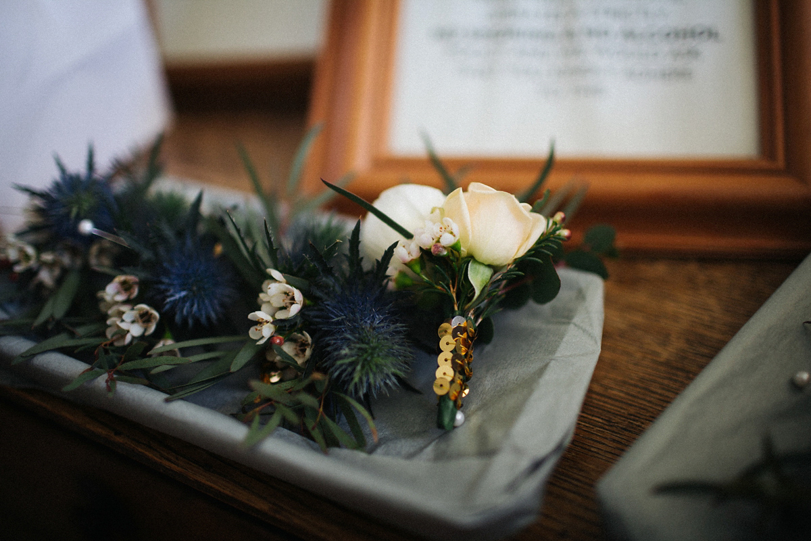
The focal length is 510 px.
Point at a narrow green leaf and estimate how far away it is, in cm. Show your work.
Position in the image: (197, 343)
Edge pixels: (149, 352), (244, 337)
Size in pixels = √((244 − 149)² + (352 − 337)²) = 96 px
Physical size ≈ 3.6 cm
Distance = focal length × physical size / size in pixels = 510 × 3.6 / 96 = 19.1 cm
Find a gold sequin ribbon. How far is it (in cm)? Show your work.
Position in the image: (454, 359)
Edge pixels: (457, 409), (458, 316)
Size in pixels = √((458 − 457)² + (409 − 316)²) = 93 px
Physical size ≈ 3.2 cm
Distance = focal length × physical size / size in pixels = 510 × 3.2 / 93 = 17.5 cm
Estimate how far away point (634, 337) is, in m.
0.238
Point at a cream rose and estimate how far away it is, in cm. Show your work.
Position in the image: (493, 223)
Edge pixels: (445, 202), (534, 243)
Size in pixels = √((534 − 445)² + (243 − 202)²) = 98 px
Physical size ≈ 3.3 cm
Distance = focal length × physical size / size in pixels = 510 × 3.3 / 98 = 17.2 cm
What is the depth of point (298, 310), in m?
0.178
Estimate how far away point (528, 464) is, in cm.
15.2
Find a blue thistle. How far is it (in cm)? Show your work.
Position in the image: (361, 341)
Edge pixels: (340, 290), (382, 391)
Size in pixels = √((382 − 340)² + (391 − 290)²) = 109 px
Physical size ≈ 3.8 cm
Distance = focal length × physical size / size in pixels = 510 × 3.8 / 109 = 17.8 cm
